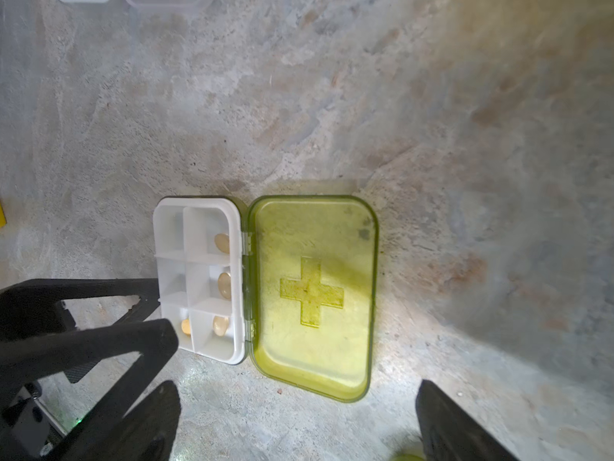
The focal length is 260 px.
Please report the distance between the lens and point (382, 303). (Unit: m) It's roughly 0.132m from the lens.
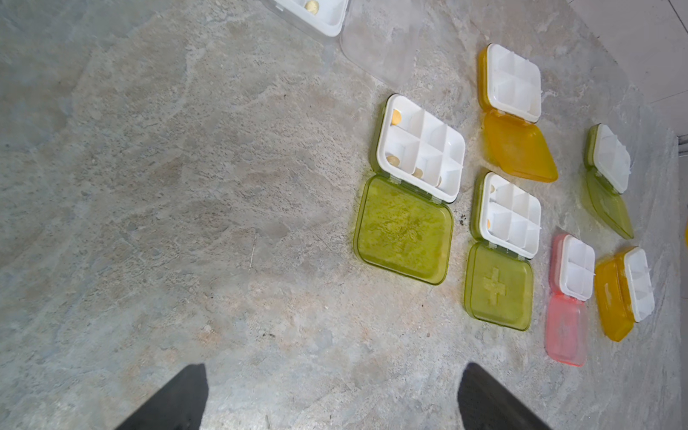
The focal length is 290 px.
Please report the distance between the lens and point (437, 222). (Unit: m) It's roughly 0.264m from the lens.
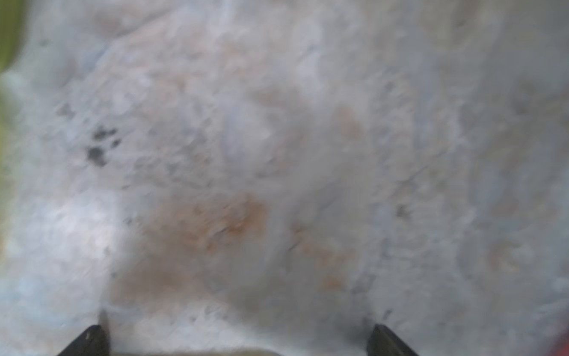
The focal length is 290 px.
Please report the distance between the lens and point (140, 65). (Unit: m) It's roughly 0.070m from the lens.
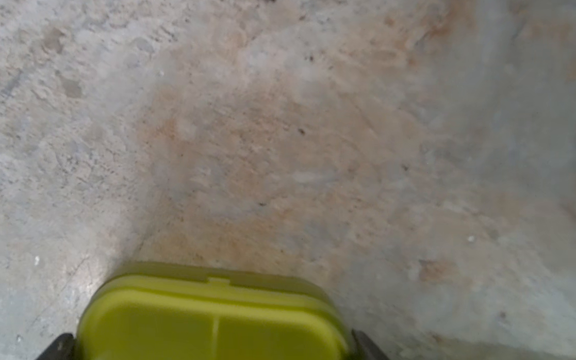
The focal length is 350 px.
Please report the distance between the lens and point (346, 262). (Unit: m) It's roughly 0.108m from the lens.
